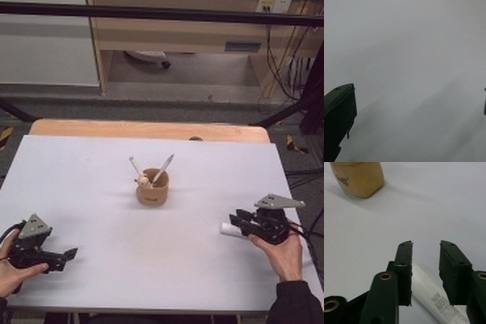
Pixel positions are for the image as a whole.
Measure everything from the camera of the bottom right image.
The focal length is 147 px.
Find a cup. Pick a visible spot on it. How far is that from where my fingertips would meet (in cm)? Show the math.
Where the fingertips would meet: at (425, 251), depth ≈ 11.2 cm
Cup: at (359, 179), depth ≈ 22.0 cm
Ahead = object depth - fingertip depth = 22.0 - 11.2 = 10.8 cm
Right of the fingertips ≈ -9.0 cm
Down from the fingertips ≈ -10.3 cm
Straight-line distance = √(ahead² + right² + down²) = √(10.8² + (-9.0)² + (-10.3)²) = 17.4 cm
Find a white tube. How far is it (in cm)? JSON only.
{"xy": [429, 291], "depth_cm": 13.1}
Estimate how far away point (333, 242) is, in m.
0.20
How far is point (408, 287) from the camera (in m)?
0.08
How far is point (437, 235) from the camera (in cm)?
19.3
